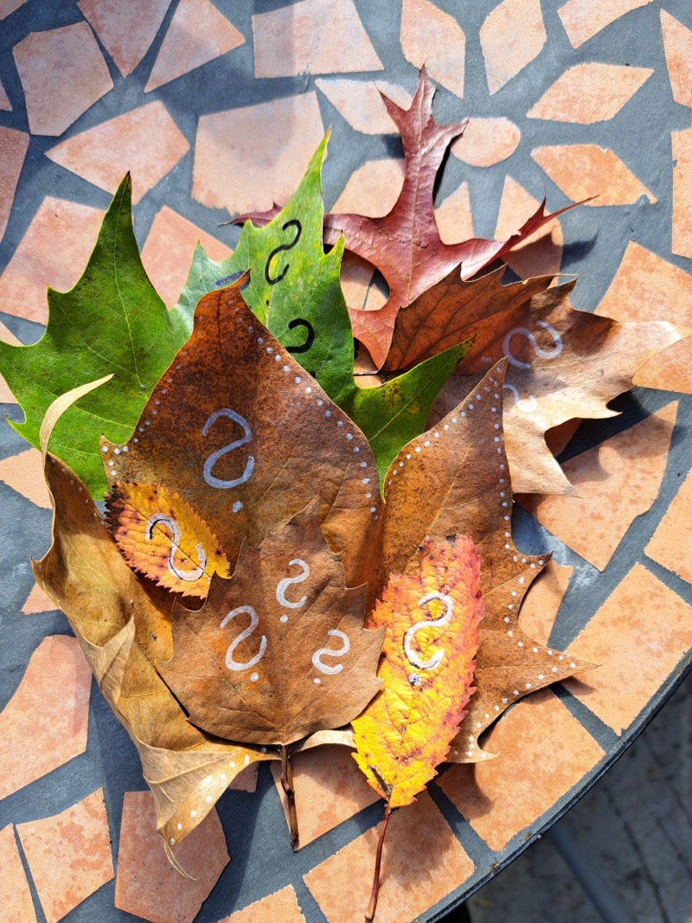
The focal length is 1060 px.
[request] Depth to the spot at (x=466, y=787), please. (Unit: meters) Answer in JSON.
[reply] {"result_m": 0.330}
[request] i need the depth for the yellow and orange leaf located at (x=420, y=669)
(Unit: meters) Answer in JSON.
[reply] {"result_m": 0.313}
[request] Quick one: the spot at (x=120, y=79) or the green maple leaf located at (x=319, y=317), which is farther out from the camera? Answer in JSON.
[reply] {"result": "spot at (x=120, y=79)"}
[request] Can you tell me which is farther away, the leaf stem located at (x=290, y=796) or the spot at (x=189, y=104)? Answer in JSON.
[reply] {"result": "spot at (x=189, y=104)"}
